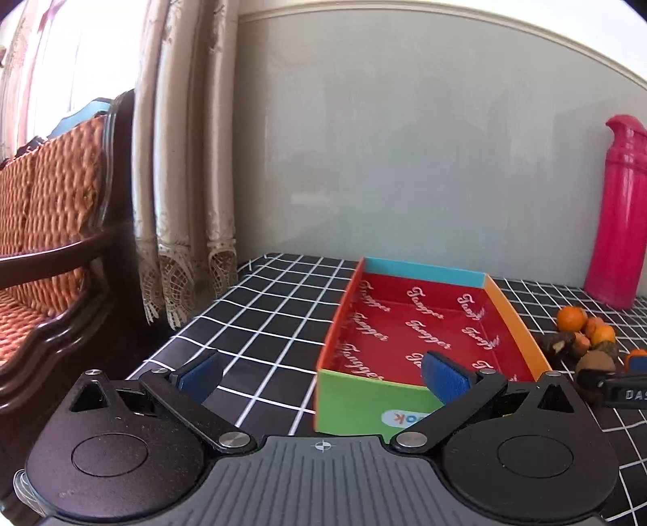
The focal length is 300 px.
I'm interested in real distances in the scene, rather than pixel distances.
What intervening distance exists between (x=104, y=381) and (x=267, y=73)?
2.141 feet

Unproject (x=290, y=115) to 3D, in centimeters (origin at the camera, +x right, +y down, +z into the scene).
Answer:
(-6.6, -33.2, 54.8)

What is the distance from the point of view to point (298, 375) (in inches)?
9.99

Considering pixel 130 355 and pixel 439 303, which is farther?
pixel 130 355

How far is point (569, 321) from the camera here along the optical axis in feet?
0.99

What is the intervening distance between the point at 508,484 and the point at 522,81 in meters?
0.68

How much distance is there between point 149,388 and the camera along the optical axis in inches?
2.99

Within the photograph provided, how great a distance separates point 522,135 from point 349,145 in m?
0.36

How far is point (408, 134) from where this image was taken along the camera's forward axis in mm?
510

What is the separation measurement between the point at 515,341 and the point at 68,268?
65.6 cm

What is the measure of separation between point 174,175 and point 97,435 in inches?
21.01

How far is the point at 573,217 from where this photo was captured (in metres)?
0.46

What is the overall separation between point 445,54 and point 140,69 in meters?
0.60

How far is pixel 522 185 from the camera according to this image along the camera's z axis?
18.92 inches

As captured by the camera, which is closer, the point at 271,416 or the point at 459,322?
the point at 271,416

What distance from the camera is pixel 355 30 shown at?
1.488 ft

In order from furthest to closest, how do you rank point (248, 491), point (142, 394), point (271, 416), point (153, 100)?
point (153, 100), point (271, 416), point (142, 394), point (248, 491)

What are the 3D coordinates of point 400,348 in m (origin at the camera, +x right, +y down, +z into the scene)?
(0.079, 0.071, 0.295)

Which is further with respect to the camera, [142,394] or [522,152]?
[522,152]

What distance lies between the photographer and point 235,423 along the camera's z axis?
0.640 feet

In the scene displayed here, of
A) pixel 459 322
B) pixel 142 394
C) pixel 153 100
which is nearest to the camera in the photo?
pixel 142 394

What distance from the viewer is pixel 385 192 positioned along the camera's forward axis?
0.56m

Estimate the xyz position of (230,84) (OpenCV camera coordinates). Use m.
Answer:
(-0.183, -0.383, 0.484)
